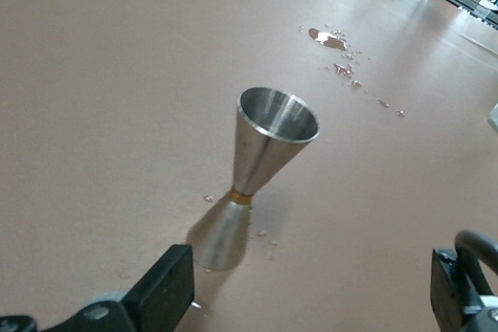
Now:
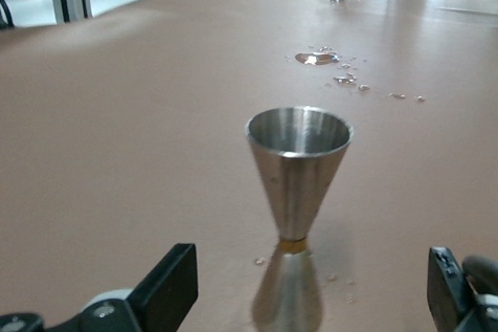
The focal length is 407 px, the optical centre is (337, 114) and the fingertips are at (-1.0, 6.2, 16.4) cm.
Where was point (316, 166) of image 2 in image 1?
[280, 147]
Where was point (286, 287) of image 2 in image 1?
[221, 227]
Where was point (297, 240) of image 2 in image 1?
[245, 195]
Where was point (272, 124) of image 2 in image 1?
[260, 98]
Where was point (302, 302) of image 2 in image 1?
[230, 243]
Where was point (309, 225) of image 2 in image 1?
[258, 187]
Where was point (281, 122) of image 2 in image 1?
[269, 99]
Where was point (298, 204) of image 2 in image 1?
[256, 169]
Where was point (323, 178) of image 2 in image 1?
[283, 158]
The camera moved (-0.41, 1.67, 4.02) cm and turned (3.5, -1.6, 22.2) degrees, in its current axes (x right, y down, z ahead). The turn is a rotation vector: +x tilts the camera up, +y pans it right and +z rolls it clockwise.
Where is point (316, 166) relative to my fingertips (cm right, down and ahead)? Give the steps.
Same point in image 1: (280, 147)
Lens distortion: small
Corrected for the turn = (280, 147) rotated by (-3.5, 1.6, -22.2) degrees = (312, 189)
Shift in y = 189 − 166 = 23 px
Pixels from centre = 189 − 114 = 75 px
Depth = (focal length × move down − pixels from centre × move ahead) ÷ shift = (407 × 1.67 − 75 × 4.02) ÷ 23 = (679.69 − 301.5) ÷ 23 = 378.19 ÷ 23 = 16.4 cm
Right of the camera = (x − centre x) × depth ÷ focal length = (316 − 337) × 16.4 ÷ 407 = -0.8 cm
Down from the camera = (y − centre y) × depth ÷ focal length = (166 − 114) × 16.4 ÷ 407 = 2.1 cm
Offset = (right, down, depth) − fingertips = (-0.8, 2.1, 16.4) − (-1.0, 6.2, 16.4) = (0.2, -4.1, 0.0) cm
If I closed now, would that point be between the fingertips? no
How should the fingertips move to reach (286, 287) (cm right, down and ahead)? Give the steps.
Same point in image 1: (221, 227)
Lens distortion: small
Corrected for the turn = (221, 227) rotated by (-3.5, 1.6, -22.2) degrees = (287, 287)
Shift in x = 287 − 286 = 1 px, too small to triangulate
Depth by eye ≈ 22.4 cm
Right of the camera = (x − centre x) × depth ÷ focal length = (286 − 337) × 22.4 ÷ 407 = -2.8 cm
Down from the camera = (y − centre y) × depth ÷ focal length = (287 − 114) × 22.4 ÷ 407 = 9.5 cm
Offset = (right, down, depth) − fingertips = (-2.8, 9.5, 22.4) − (-1.0, 6.2, 16.4) = (-1.8, 3.3, 6.0) cm
If I closed now, would that point be between the fingertips? no
